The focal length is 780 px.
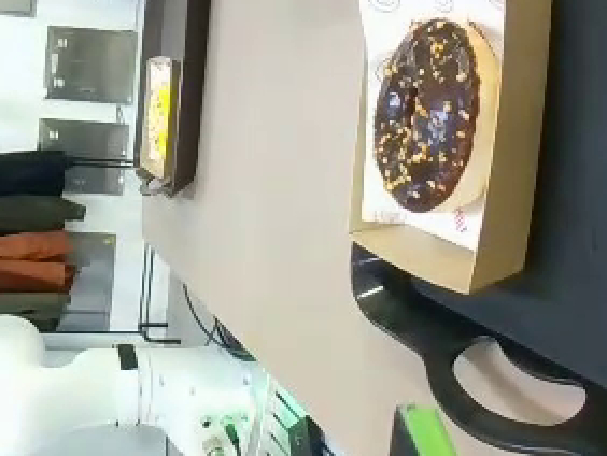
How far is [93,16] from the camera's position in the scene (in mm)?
4274

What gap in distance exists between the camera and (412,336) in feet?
1.285

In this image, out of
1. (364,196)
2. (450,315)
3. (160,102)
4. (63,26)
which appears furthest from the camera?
(63,26)

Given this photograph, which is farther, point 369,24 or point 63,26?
point 63,26

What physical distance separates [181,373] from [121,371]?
0.083m

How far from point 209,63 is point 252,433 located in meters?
0.497

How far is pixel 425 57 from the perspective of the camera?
370 millimetres

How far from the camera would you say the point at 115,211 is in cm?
435.6

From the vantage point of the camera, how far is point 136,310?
4.455 m

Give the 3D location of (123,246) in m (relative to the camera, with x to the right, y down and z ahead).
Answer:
(-1.024, 0.107, 4.387)

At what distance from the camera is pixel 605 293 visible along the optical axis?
29.5cm

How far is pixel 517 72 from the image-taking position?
31.8cm

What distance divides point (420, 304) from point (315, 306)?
6.53 inches

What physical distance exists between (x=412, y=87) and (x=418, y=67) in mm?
11

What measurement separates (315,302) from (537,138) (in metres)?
0.273

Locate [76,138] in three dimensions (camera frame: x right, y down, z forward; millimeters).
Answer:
(-1294, -515, 4324)

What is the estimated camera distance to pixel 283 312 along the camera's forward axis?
626 millimetres

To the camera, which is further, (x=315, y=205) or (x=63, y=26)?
(x=63, y=26)

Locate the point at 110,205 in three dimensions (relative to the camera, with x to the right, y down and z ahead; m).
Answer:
(-1.091, -0.128, 4.346)

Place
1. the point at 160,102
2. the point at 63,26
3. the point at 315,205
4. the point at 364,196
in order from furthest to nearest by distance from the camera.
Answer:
the point at 63,26, the point at 160,102, the point at 315,205, the point at 364,196

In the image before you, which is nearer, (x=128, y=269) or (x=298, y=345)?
(x=298, y=345)

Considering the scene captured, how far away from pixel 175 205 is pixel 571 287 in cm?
72.6

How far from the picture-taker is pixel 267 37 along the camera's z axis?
27.09 inches
